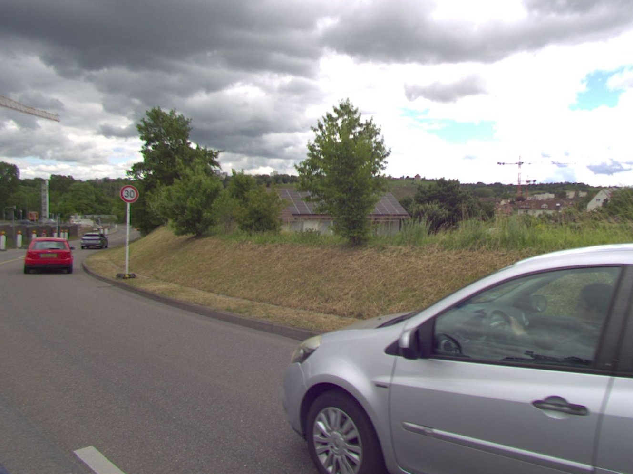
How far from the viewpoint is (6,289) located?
14197mm

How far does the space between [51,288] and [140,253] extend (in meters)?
8.92

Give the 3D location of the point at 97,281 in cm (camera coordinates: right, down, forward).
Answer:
(-745, 148, 1714)

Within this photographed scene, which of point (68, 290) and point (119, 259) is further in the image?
point (119, 259)

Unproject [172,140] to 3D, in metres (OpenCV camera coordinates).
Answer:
(-14.43, -9.54, 49.43)

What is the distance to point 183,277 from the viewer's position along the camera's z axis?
15473 mm

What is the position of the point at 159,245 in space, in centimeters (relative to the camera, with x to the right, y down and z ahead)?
(-736, 40, 2323)

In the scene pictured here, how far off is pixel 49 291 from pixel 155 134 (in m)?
39.0

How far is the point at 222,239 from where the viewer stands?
18.7m

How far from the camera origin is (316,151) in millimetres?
14240

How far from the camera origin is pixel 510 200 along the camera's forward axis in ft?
31.6

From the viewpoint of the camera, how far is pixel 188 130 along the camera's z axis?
172ft

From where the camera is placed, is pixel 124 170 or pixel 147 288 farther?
pixel 124 170

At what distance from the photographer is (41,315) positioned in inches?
383

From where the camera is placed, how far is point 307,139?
14730mm

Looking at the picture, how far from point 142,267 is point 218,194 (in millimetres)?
4272

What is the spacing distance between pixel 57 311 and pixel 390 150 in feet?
31.4

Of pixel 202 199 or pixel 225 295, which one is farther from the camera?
pixel 202 199

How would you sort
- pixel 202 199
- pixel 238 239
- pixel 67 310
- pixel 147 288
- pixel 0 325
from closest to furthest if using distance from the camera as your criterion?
pixel 0 325 < pixel 67 310 < pixel 147 288 < pixel 238 239 < pixel 202 199

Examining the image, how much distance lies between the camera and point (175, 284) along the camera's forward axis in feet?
45.9

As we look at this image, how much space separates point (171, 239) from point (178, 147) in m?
29.9

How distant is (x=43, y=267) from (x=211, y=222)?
6.37 meters

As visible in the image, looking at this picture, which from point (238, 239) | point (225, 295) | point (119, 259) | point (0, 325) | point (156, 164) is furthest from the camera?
point (156, 164)
